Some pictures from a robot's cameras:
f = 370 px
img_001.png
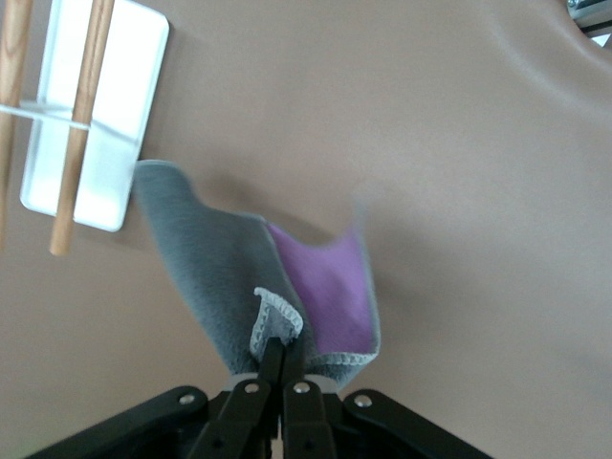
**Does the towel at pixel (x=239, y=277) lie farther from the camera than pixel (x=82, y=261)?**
no

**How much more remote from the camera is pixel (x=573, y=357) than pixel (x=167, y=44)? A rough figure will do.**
around 0.21 metres

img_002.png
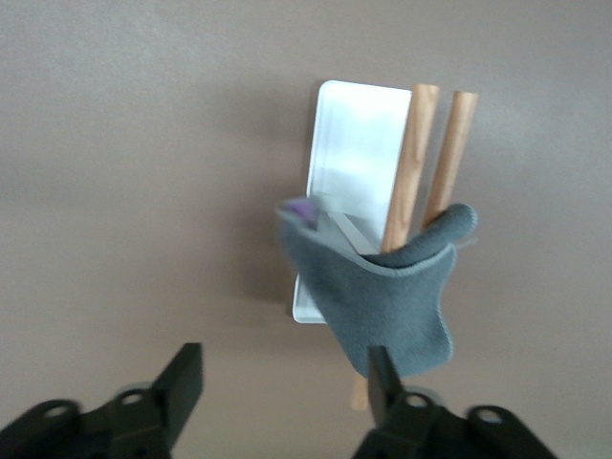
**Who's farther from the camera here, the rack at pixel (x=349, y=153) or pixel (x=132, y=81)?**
the rack at pixel (x=349, y=153)

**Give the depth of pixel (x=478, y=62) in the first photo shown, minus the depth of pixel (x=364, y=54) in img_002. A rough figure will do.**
0.12 metres

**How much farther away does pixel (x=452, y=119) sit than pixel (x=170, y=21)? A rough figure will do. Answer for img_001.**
around 0.07 metres

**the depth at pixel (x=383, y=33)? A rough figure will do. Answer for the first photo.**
around 0.42 metres

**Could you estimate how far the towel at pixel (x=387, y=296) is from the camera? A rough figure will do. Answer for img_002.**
around 0.25 metres

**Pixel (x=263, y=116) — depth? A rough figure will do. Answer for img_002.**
around 0.32 metres

